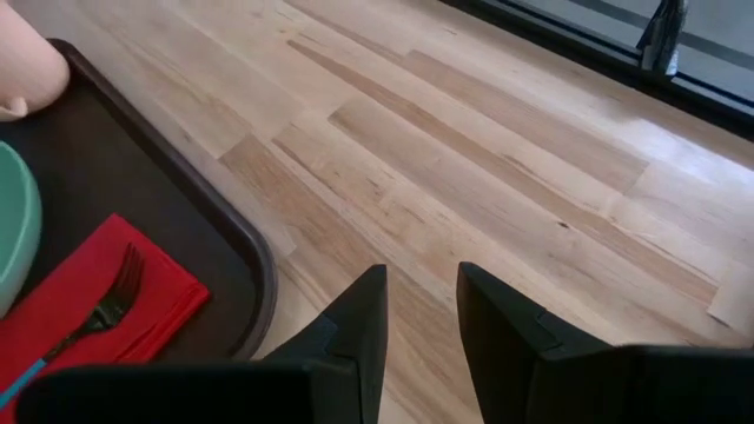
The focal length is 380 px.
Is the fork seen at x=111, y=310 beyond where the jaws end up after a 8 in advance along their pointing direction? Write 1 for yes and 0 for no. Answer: 0
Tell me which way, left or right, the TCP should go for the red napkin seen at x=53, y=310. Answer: My answer: left.
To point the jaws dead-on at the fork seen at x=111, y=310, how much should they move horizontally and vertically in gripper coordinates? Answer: The in-plane displacement from the gripper axis to the fork seen at x=111, y=310 amounts to 20 cm to the left and 10 cm down.
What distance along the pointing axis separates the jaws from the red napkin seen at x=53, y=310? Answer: 13 cm in the pointing direction.
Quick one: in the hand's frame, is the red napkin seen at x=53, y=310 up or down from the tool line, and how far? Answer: The gripper's vertical error to the red napkin seen at x=53, y=310, expressed in its own frame, is 10 cm down.
